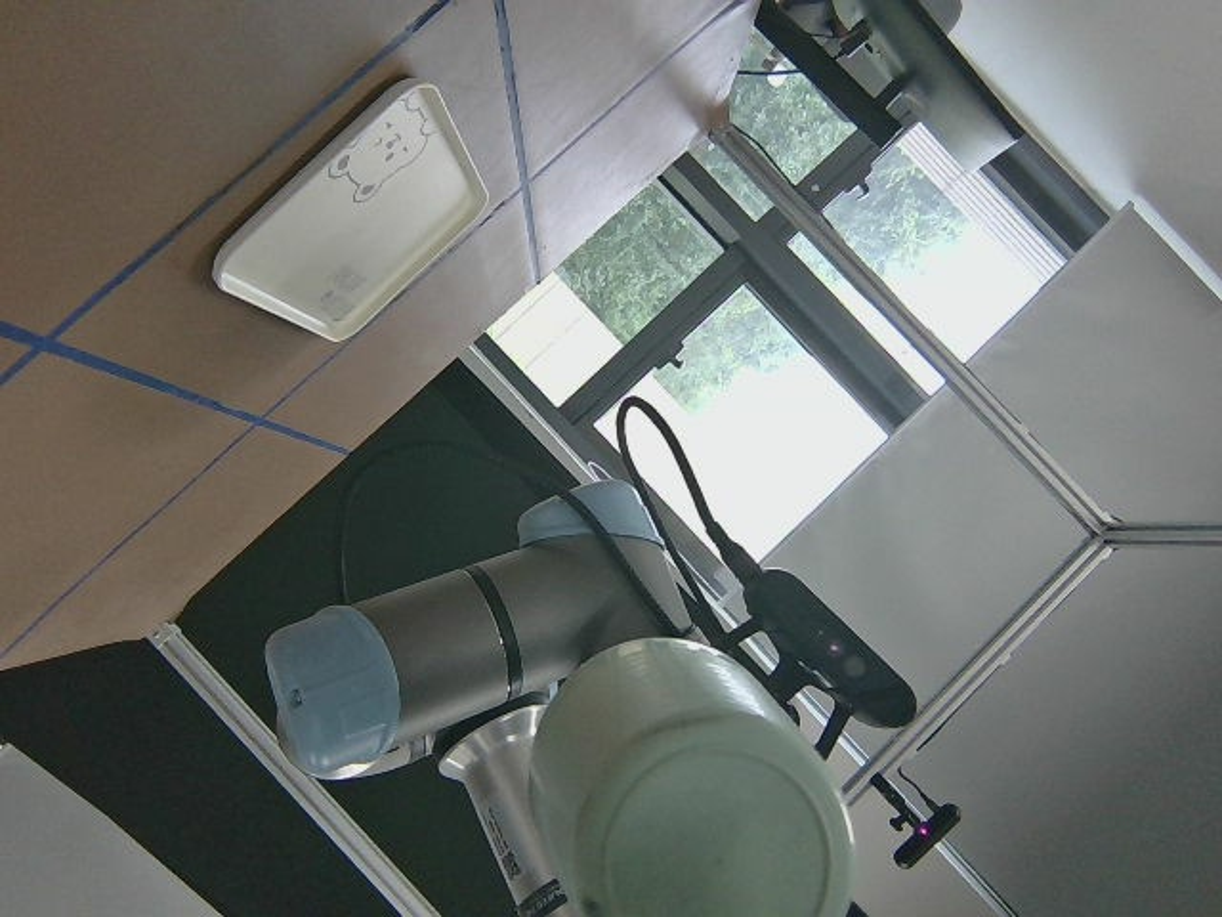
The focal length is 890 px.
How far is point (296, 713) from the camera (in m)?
0.526
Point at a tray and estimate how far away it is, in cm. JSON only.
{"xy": [379, 205], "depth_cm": 77.4}
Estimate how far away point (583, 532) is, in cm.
60.2
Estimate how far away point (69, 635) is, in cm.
106.0
